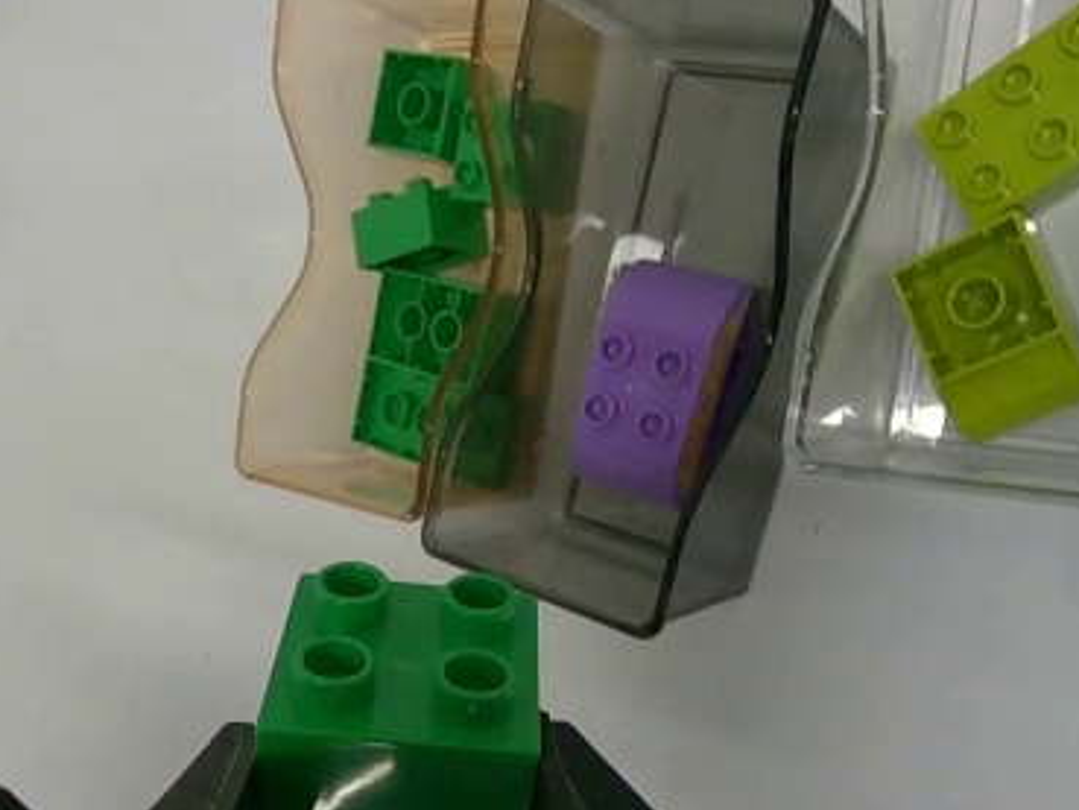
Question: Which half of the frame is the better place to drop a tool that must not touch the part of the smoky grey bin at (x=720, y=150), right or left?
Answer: Left

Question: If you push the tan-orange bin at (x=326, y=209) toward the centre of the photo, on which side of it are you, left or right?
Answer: Left

